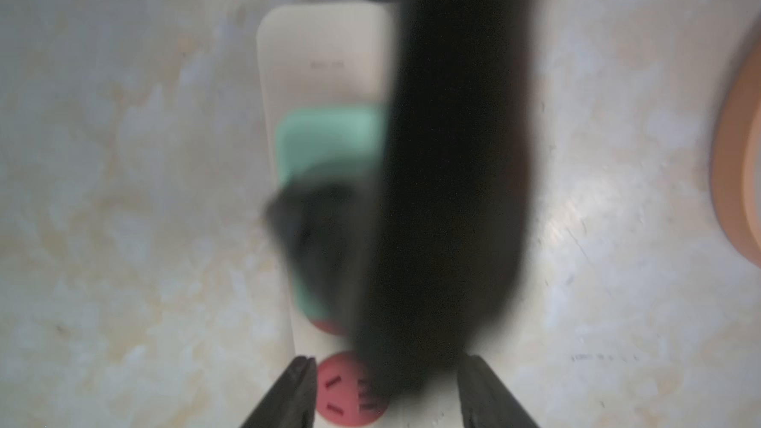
Query: The power strip located at (314, 62) — depth? Report lengths in centimeters. No need to be exact.
Result: It's about 11 cm away.
Query: What's the planar correction from the current tool axis to the power strip located at (314, 62)? Report lengths in centimeters. No need to be exact.
Result: Correction is 3 cm to the left and 8 cm up.
